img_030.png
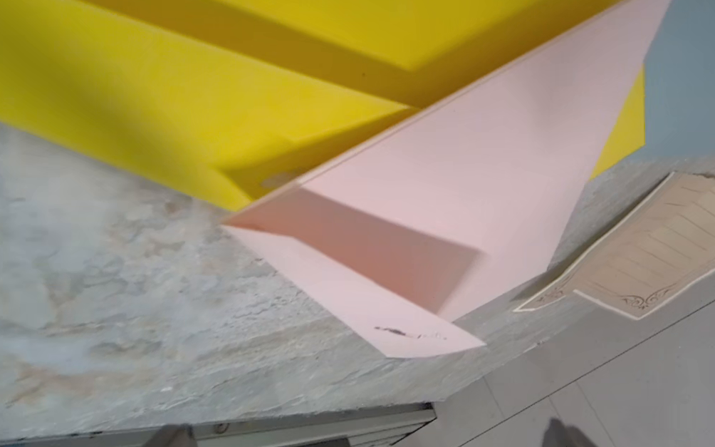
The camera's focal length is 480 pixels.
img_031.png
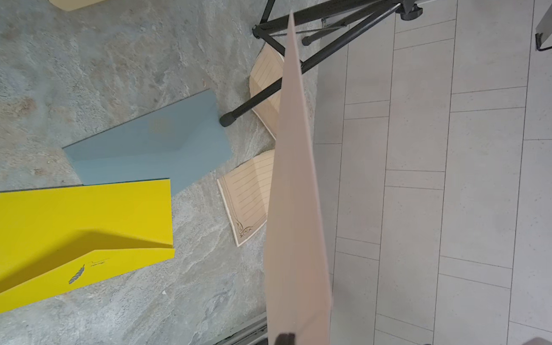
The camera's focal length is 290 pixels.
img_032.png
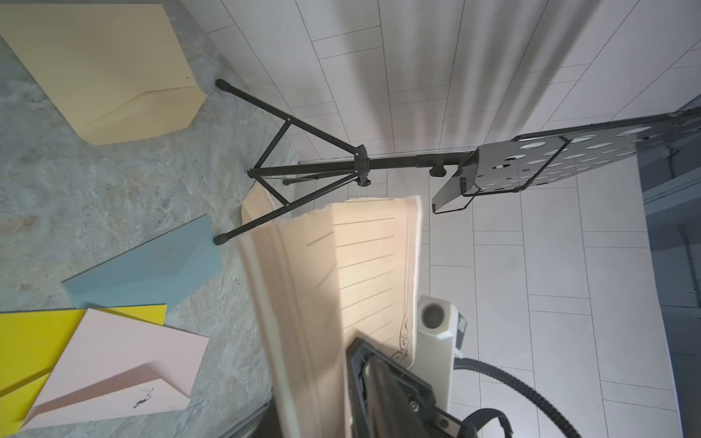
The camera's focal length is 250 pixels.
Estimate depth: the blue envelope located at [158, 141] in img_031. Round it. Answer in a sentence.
Looking through the camera, the blue envelope located at [158, 141] in img_031 is about 0.41m away.

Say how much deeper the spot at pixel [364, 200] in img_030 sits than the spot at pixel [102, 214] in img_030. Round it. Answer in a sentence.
The additional distance from the camera to the spot at pixel [364, 200] in img_030, beyond the spot at pixel [102, 214] in img_030, is 0.02m.

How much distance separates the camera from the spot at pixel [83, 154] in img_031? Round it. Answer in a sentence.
In camera coordinates, the spot at pixel [83, 154] in img_031 has a depth of 0.34m.

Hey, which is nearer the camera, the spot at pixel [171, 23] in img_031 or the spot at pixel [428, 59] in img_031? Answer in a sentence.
Comparing how far the spot at pixel [171, 23] in img_031 and the spot at pixel [428, 59] in img_031 are from the camera, the nearer is the spot at pixel [171, 23] in img_031.

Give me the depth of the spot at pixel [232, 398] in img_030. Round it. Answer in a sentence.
Measured from the camera, the spot at pixel [232, 398] in img_030 is 0.24m away.

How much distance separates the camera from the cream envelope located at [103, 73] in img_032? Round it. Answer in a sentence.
Relative to the camera, the cream envelope located at [103, 73] in img_032 sits at a depth of 0.30m.

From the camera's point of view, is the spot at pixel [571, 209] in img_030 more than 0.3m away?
no

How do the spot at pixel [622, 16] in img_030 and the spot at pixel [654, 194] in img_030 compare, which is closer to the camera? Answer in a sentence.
Comparing how far the spot at pixel [622, 16] in img_030 and the spot at pixel [654, 194] in img_030 are from the camera, the nearer is the spot at pixel [622, 16] in img_030.

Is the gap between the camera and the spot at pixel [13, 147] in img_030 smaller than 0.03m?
no

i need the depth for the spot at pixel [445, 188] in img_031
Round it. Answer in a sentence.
Looking through the camera, the spot at pixel [445, 188] in img_031 is about 0.59m away.

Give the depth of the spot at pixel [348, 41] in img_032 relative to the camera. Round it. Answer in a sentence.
Looking through the camera, the spot at pixel [348, 41] in img_032 is about 0.45m away.

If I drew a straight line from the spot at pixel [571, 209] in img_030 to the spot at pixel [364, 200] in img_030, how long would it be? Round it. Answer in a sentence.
The straight-line distance between the spot at pixel [571, 209] in img_030 and the spot at pixel [364, 200] in img_030 is 0.14m.

